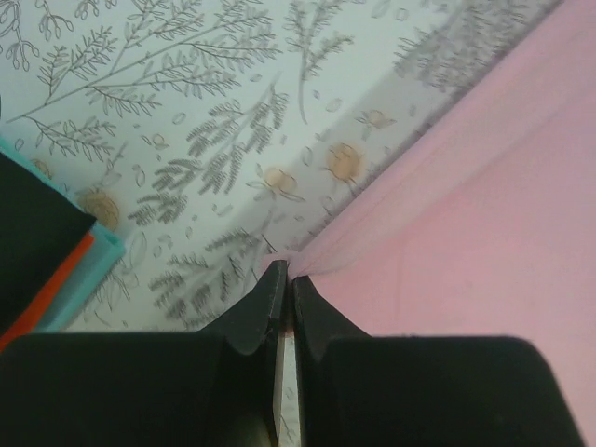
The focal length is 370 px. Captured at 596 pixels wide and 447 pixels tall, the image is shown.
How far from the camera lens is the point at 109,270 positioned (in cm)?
20.8

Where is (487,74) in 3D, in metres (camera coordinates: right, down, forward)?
(0.105, -0.081, 0.193)

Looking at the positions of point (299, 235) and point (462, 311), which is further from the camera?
point (299, 235)

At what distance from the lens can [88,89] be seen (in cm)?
19.8

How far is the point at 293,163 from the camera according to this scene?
0.660 feet

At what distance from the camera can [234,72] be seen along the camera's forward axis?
19.6 centimetres

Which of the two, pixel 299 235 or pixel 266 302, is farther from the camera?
pixel 299 235

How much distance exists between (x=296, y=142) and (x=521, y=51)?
0.408 ft

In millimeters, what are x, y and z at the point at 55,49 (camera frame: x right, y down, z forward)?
(-128, -96, 196)

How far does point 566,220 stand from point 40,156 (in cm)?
27.5

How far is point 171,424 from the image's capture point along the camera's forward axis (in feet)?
0.096

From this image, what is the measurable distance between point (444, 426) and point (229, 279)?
186mm

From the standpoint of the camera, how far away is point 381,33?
0.193 m

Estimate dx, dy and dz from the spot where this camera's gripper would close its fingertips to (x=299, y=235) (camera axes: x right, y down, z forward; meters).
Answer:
(0.006, -0.013, 0.056)

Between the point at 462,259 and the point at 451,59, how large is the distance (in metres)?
0.107

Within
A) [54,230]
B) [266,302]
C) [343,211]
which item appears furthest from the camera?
[343,211]

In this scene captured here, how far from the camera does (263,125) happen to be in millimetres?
199

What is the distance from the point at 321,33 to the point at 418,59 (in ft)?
0.176

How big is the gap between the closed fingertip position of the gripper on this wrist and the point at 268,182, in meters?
0.069

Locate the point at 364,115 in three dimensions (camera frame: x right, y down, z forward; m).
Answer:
(0.040, -0.060, 0.198)

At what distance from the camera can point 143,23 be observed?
0.194m

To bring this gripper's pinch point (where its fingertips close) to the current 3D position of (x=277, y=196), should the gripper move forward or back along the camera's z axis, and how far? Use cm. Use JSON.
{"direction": "forward", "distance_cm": 5.4}

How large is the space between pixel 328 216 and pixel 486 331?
9.8 cm

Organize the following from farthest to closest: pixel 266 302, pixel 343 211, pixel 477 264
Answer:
pixel 343 211 > pixel 477 264 > pixel 266 302

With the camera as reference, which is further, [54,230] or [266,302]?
[54,230]

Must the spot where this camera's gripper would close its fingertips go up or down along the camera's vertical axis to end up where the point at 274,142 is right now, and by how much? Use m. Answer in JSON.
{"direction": "up", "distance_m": 0.064}

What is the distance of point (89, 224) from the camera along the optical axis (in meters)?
0.157
